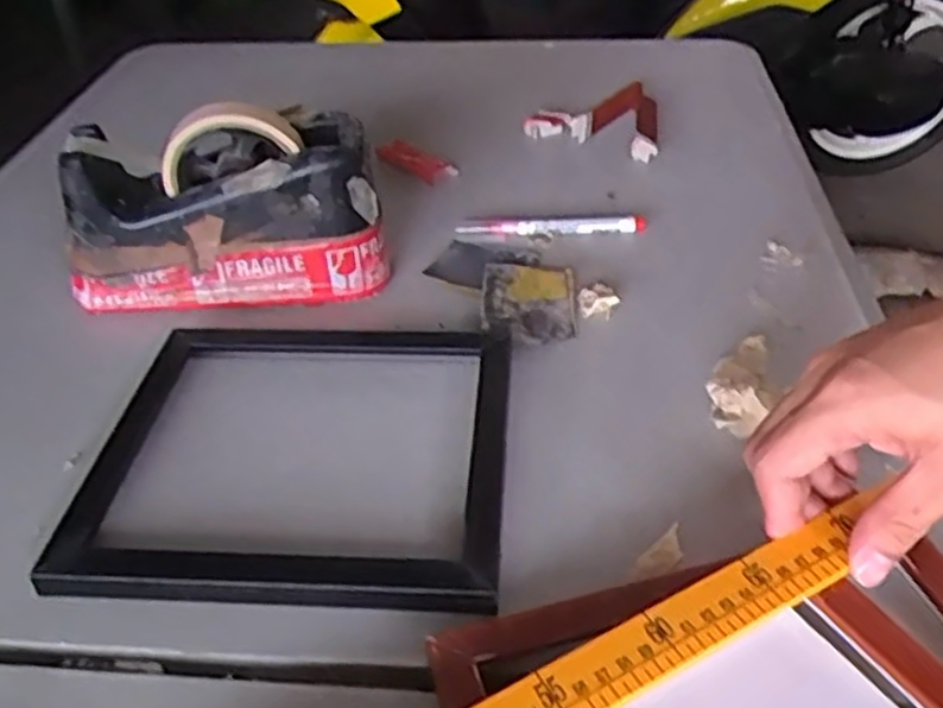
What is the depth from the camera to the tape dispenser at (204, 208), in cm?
56.3
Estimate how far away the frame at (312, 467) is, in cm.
45.8
